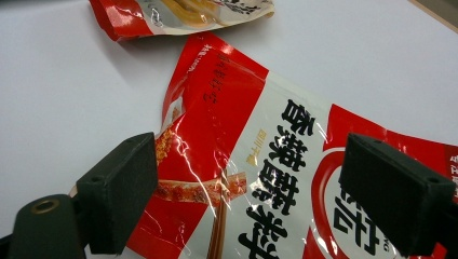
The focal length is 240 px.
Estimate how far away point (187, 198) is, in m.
0.109
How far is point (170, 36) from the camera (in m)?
0.191
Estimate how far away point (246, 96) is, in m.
0.152
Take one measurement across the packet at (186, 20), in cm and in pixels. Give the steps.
Real size ≈ 11.6 cm
Edges: (97, 20), (253, 20)
Apparent size = 253 - 97 = 156 px
